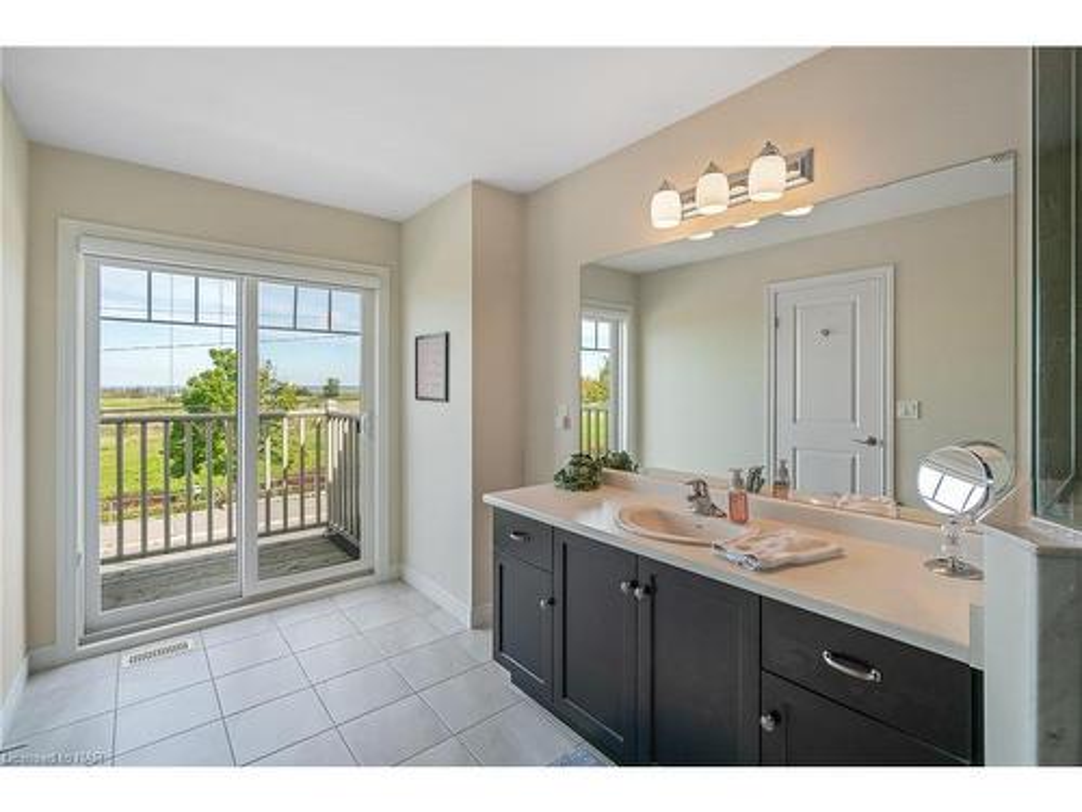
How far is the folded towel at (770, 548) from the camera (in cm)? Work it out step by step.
Edges: (715, 553), (842, 547)
Physical span ≈ 35.4 cm
Span in the image = √((842 − 715)² + (553 − 547)²) = 127 px
Focal length ≈ 490 px
Distance from the camera = focal length × physical span ÷ span in the image = 490 × 35.4 ÷ 127 = 136.6 cm
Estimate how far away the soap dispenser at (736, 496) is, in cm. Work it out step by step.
Edges: (738, 467), (738, 524)
Physical span ≈ 20.0 cm
Span in the image = 524 − 467 = 57 px
Distance from the camera = focal length × physical span ÷ span in the image = 490 × 20.0 ÷ 57 = 171.9 cm
